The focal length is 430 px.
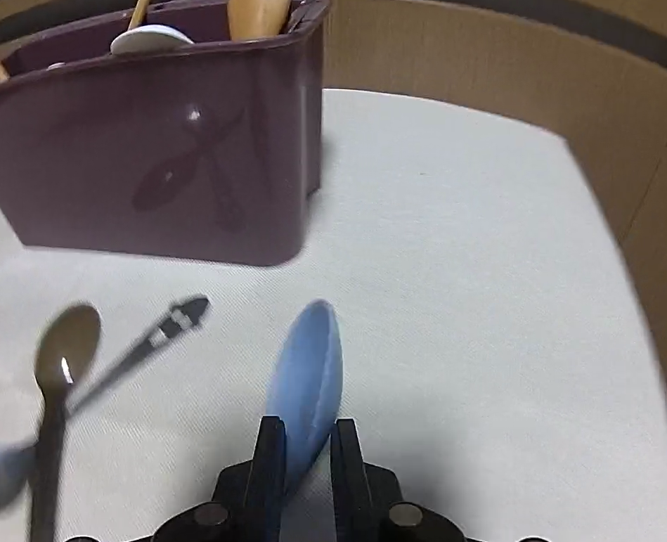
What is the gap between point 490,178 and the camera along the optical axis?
255 mm

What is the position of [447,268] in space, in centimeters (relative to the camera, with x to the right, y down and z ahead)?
(5.3, -0.2, 19.8)

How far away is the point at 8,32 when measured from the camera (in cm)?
30.3

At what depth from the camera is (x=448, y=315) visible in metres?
0.179

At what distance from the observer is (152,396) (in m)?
0.148

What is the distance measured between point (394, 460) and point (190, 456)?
70 mm

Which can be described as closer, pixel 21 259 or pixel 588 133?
pixel 21 259

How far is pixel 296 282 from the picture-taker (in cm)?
19.0

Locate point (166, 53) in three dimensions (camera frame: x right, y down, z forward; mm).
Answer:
(-53, -73, 121)

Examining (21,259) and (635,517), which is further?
(21,259)

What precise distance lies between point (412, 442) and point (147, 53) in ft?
0.524

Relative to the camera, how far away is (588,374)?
158 mm

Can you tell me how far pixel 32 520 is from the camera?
0.107 m

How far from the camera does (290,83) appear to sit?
139mm

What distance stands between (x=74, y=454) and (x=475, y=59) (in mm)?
351

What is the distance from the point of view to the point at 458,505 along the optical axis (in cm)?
12.3

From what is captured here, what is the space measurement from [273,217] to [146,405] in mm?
90

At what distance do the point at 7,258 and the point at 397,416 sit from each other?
0.761 feet

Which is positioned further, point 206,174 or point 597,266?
point 597,266

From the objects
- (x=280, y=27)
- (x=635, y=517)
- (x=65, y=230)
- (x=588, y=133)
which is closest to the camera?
(x=635, y=517)

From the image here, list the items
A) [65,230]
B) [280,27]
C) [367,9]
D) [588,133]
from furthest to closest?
[588,133] > [367,9] > [65,230] > [280,27]

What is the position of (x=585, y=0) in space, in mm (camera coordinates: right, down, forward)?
(190, -209, 237)

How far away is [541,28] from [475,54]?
5.9cm
